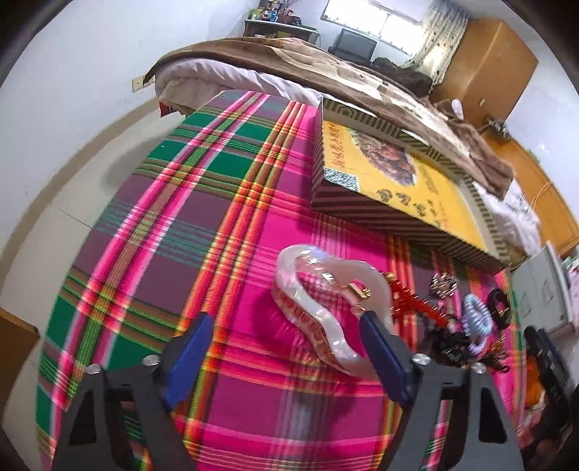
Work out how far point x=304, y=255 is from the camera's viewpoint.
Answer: 12.7 cm
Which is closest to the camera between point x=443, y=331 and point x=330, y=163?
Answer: point x=443, y=331
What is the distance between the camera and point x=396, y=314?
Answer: 15.5 cm
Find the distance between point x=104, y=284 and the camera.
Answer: 11.1 cm
